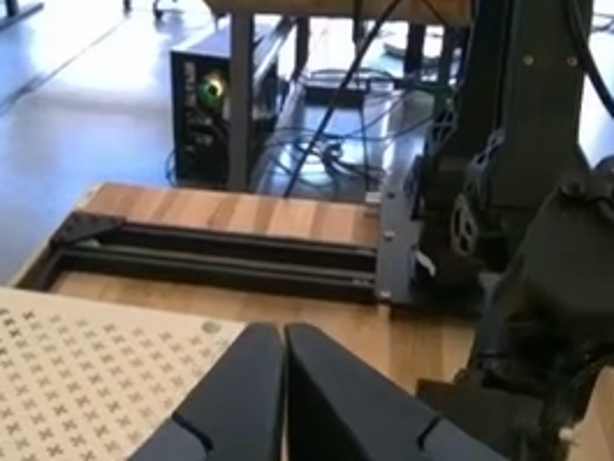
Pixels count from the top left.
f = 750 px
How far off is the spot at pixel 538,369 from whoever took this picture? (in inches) 13.9
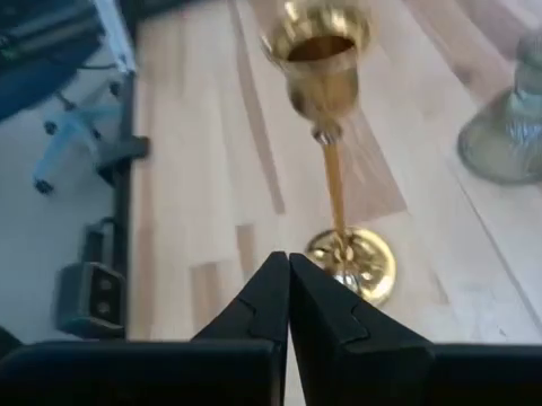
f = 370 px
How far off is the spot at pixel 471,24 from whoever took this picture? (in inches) 14.2
